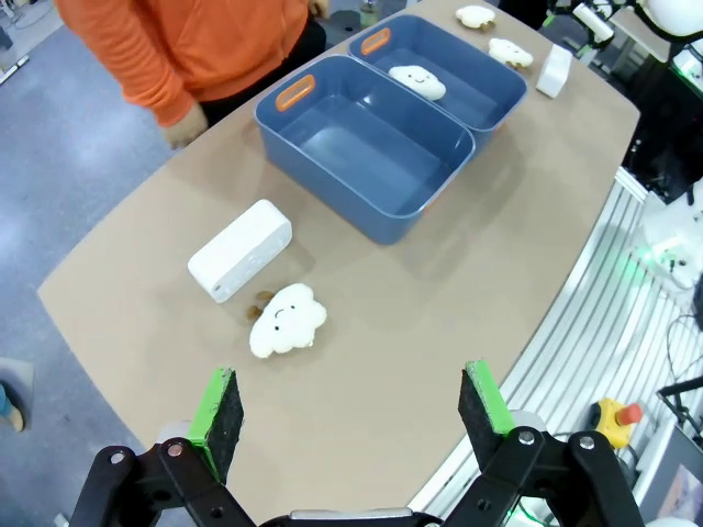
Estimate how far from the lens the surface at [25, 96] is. 174.7 centimeters
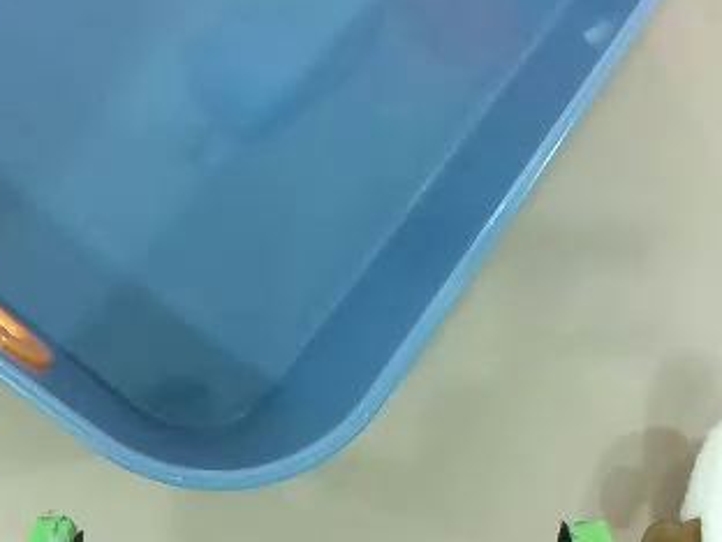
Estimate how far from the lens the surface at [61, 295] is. 23.1 centimeters
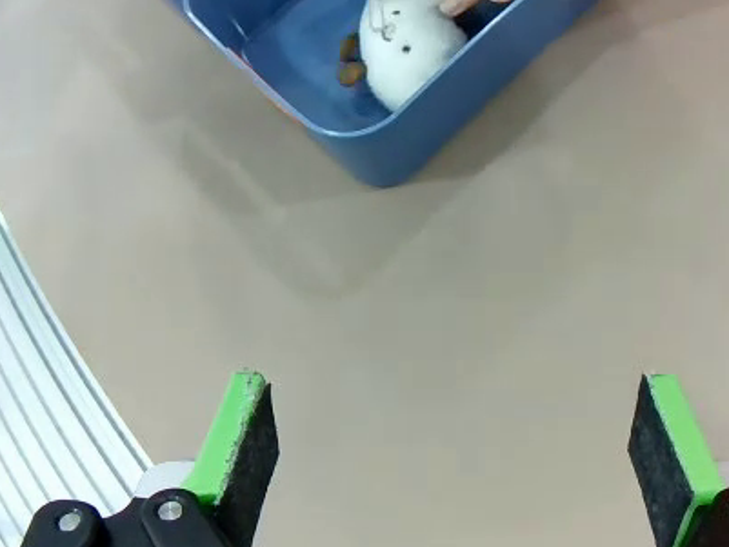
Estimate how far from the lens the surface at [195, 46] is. 52.5 centimeters
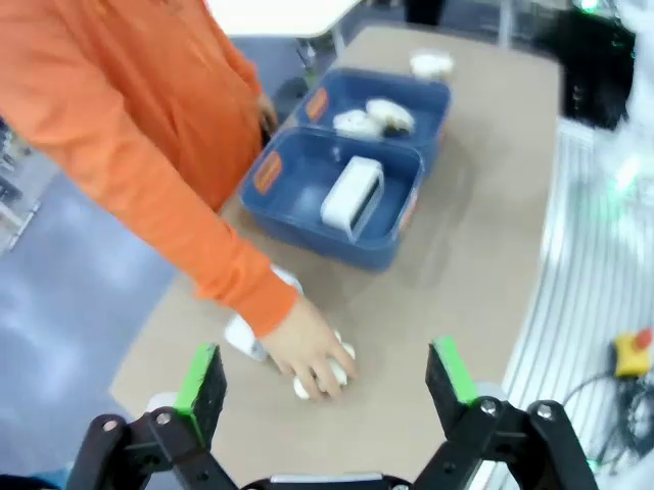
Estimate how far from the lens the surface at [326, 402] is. 51.6 centimeters
